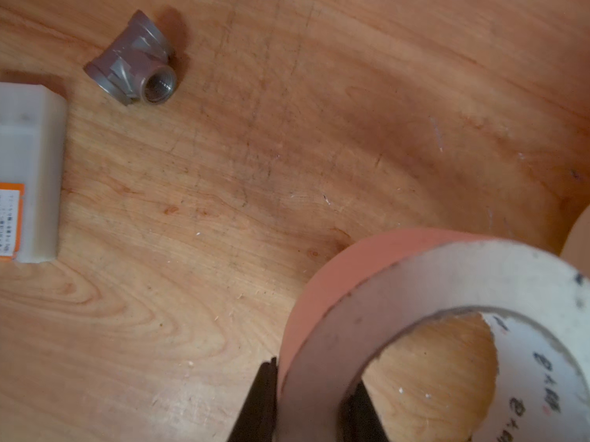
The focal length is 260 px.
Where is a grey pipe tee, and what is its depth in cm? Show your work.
Location: (134, 68)
Edge pixels: (113, 97), (166, 40)
Size in the image = sqrt((166 - 113)**2 + (97 - 40)**2) = 78 px
Physical size ~ 4.4 cm
Distance = focal length * physical size / size in the image = 260 * 4.4 / 78 = 14.7 cm
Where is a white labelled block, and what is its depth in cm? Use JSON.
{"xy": [4, 170], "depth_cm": 14.8}
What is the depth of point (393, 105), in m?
0.180
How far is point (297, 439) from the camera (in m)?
0.072
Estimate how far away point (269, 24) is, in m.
0.178
